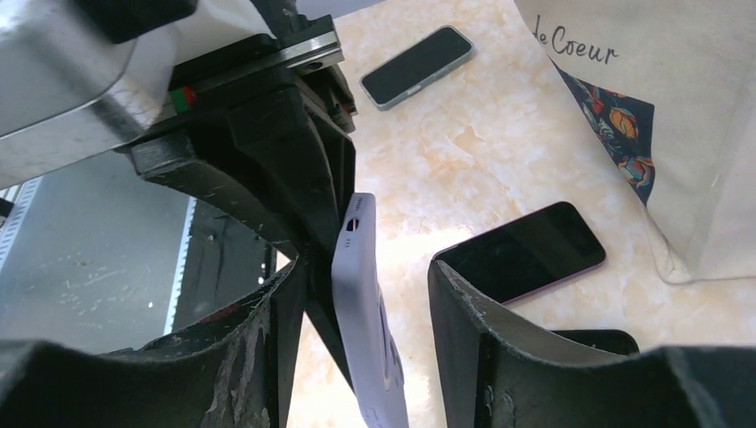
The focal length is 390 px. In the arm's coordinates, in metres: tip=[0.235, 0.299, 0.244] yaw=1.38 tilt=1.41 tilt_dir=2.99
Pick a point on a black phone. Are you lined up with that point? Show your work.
Black phone: at (542, 249)
Going straight down, the gripper lands at: (367, 269)
Offset right in the picture ≈ 0.102 m
Offset up in the picture ≈ 0.097 m
Picture right, in the arm's axes = (cos(yaw), sin(yaw)) = (cos(1.38), sin(1.38)) = (0.190, 0.982)
Picture up, in the arm's axes = (-sin(yaw), cos(yaw)) = (-0.982, 0.190)
Move = offset right × picture right + offset up × picture up = 0.102 × (0.190, 0.982) + 0.097 × (-0.982, 0.190) = (-0.076, 0.119) m
Goal = tip + move = (0.235, 0.299) + (-0.076, 0.119) = (0.159, 0.418) m
Distance to move = √((-0.076)² + 0.119²) = 0.141 m
Lined up (within 0.02 m)? 0.141 ≥ 0.02, so no
